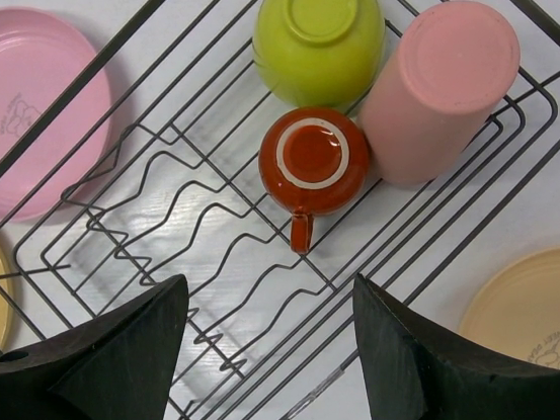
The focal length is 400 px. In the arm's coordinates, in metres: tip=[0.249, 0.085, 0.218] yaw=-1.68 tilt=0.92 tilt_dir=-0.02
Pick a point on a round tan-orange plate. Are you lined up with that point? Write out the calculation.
Round tan-orange plate: pixel (534, 314)
Spot straight below the gripper: (305, 266)
Offset right in the picture: about 0.193 m
Offset up in the picture: about -0.039 m
Picture right, in the arm's axes = (cos(yaw), sin(yaw)) = (cos(-1.68), sin(-1.68)) = (-0.109, -0.994)
Picture up, in the arm's axes = (-sin(yaw), cos(yaw)) = (0.994, -0.109)
Move = offset right * picture right + offset up * picture up = 0.193 * (-0.109, -0.994) + (-0.039) * (0.994, -0.109) = (-0.060, -0.188) m
Goal = tip + move = (0.249, 0.085) + (-0.060, -0.188) = (0.189, -0.103) m
Distance to move = sqrt((-0.060)^2 + (-0.188)^2) = 0.197 m
Lined up (within 0.02 m)? 0.197 >= 0.02, so no
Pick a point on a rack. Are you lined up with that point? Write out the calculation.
Rack: pixel (174, 200)
Spot straight below the gripper: (305, 266)
Offset right in the picture: about -0.120 m
Offset up in the picture: about 0.059 m
Picture right, in the arm's axes = (cos(yaw), sin(yaw)) = (cos(-1.68), sin(-1.68)) = (-0.109, -0.994)
Picture up, in the arm's axes = (-sin(yaw), cos(yaw)) = (0.994, -0.109)
Move = offset right * picture right + offset up * picture up = -0.120 * (-0.109, -0.994) + 0.059 * (0.994, -0.109) = (0.072, 0.113) m
Goal = tip + move = (0.249, 0.085) + (0.072, 0.113) = (0.321, 0.198) m
Distance to move = sqrt(0.072^2 + 0.113^2) = 0.134 m
Lined up (within 0.02 m)? 0.134 >= 0.02, so no
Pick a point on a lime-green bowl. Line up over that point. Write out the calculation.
Lime-green bowl: pixel (318, 44)
Spot straight below the gripper: (305, 266)
Offset right in the picture: about 0.015 m
Offset up in the picture: about 0.160 m
Picture right, in the arm's axes = (cos(yaw), sin(yaw)) = (cos(-1.68), sin(-1.68)) = (-0.109, -0.994)
Picture up, in the arm's axes = (-sin(yaw), cos(yaw)) = (0.994, -0.109)
Move = offset right * picture right + offset up * picture up = 0.015 * (-0.109, -0.994) + 0.160 * (0.994, -0.109) = (0.157, -0.032) m
Goal = tip + move = (0.249, 0.085) + (0.157, -0.032) = (0.406, 0.053) m
Distance to move = sqrt(0.157^2 + (-0.032)^2) = 0.160 m
Lined up already (within 0.02 m)? 0.160 >= 0.02, so no
